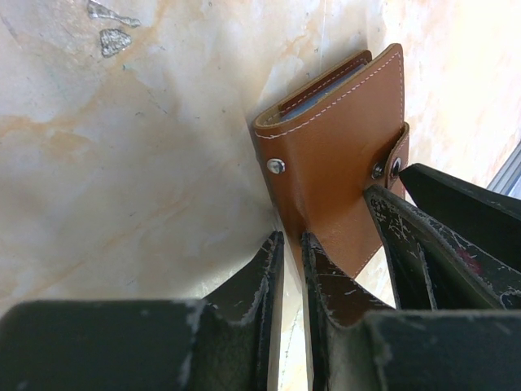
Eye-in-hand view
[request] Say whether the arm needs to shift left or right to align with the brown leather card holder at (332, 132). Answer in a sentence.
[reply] Relative to my fingers, the brown leather card holder at (332, 132) is on my right.
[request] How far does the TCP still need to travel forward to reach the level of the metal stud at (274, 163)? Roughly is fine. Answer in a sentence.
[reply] Projected onto the approach axis, the distance from the fingertips to the metal stud at (274, 163) comes to 1 centimeter.
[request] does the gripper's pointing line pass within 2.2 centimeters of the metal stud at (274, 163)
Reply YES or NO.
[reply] NO.
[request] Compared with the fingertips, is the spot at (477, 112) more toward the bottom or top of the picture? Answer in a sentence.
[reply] The spot at (477, 112) is nearer the top of the picture than the fingertips.
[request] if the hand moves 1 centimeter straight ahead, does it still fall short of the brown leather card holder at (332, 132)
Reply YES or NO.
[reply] YES.
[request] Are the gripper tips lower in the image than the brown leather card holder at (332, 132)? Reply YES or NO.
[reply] YES.
